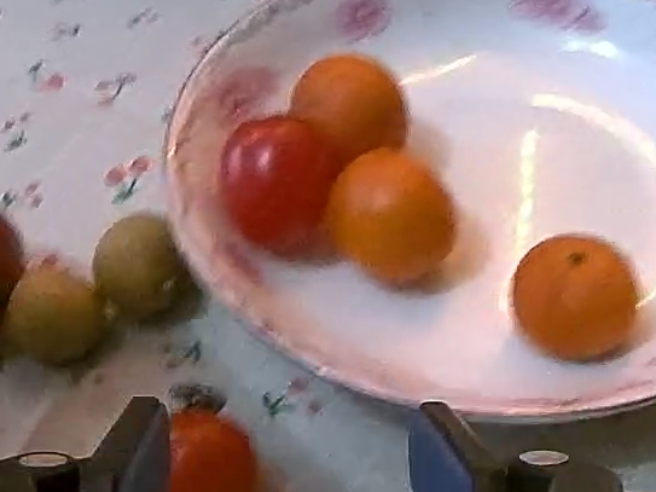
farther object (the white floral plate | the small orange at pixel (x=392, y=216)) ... the white floral plate
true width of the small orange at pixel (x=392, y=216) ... 3.4 centimeters
